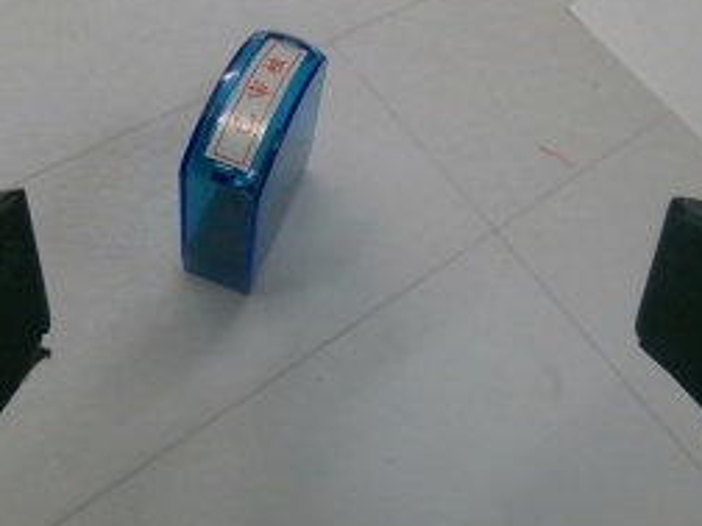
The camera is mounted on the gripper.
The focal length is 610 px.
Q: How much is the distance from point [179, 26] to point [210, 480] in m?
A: 0.154 metres.
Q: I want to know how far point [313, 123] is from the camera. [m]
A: 0.167 metres.
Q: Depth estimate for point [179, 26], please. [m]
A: 0.211 metres.
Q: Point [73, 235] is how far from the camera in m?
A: 0.170 metres.
